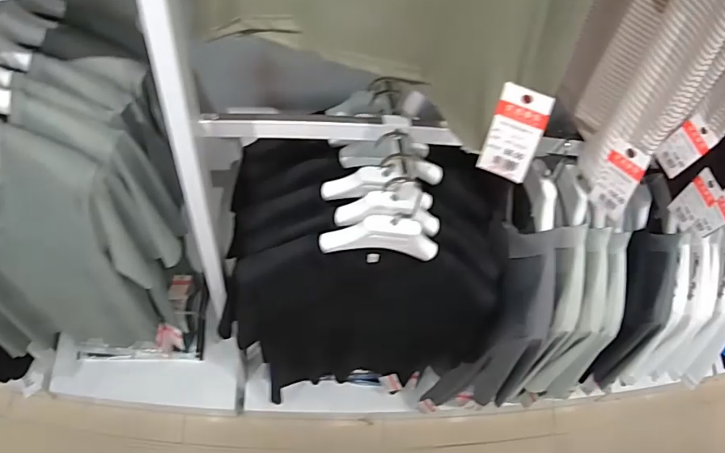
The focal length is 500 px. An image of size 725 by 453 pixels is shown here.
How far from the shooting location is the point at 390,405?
1.316 m

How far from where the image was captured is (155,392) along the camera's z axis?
1302 mm

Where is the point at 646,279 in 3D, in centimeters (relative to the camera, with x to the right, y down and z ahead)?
(55.5, 9.6, 84.6)

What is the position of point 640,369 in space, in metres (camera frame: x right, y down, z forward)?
(0.638, 0.304, 0.957)

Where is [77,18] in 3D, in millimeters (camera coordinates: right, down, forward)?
(-425, -331, 629)

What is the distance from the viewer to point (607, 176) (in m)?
0.534

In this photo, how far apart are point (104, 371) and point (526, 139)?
1.358m

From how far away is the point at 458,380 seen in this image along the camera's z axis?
1075mm

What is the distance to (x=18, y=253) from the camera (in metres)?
0.675

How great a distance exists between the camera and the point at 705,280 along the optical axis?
0.868 metres

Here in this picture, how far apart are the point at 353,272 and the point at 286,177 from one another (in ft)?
0.621

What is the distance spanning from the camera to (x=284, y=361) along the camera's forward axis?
1.080 m

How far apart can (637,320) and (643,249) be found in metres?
0.130

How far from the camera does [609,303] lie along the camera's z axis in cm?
81.9

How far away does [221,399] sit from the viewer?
1317 mm
